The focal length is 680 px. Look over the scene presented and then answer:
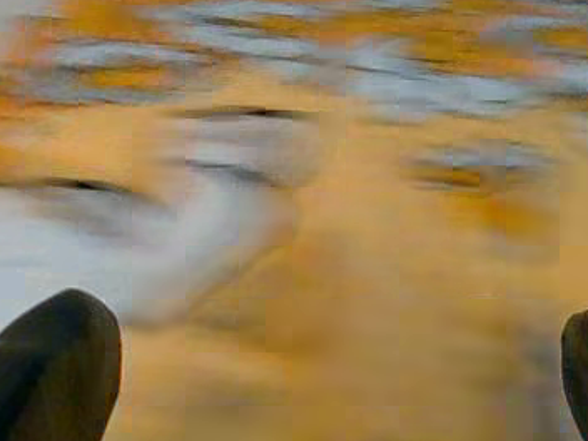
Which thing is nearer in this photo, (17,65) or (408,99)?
(408,99)

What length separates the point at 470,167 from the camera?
45.6 cm

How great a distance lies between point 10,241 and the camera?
16.22 inches

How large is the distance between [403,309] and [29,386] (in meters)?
0.24

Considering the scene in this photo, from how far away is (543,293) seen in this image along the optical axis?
0.32 metres

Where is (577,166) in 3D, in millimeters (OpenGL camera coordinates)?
(192, 36, -461)

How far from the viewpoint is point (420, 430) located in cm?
28.1

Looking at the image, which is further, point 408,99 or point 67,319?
point 408,99

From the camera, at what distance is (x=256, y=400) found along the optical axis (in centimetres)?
30.2

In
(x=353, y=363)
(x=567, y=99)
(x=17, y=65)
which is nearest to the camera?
(x=353, y=363)

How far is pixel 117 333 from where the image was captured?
0.347 ft

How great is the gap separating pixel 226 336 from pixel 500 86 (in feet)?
1.32

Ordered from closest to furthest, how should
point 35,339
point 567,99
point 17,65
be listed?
point 35,339
point 567,99
point 17,65

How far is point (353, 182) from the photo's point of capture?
33.4cm

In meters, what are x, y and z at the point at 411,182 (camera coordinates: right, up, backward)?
(0.059, 0.018, -0.338)

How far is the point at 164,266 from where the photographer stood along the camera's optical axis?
1.128 feet

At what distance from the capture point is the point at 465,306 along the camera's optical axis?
11.85 inches

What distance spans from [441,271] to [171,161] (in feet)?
0.62

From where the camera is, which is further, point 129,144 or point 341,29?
point 341,29

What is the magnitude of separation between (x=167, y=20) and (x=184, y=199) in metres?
0.53

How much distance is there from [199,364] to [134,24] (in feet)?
2.08

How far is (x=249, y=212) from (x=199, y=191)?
43 mm

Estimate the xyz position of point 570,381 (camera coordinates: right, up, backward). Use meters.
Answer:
(0.042, -0.025, -0.102)
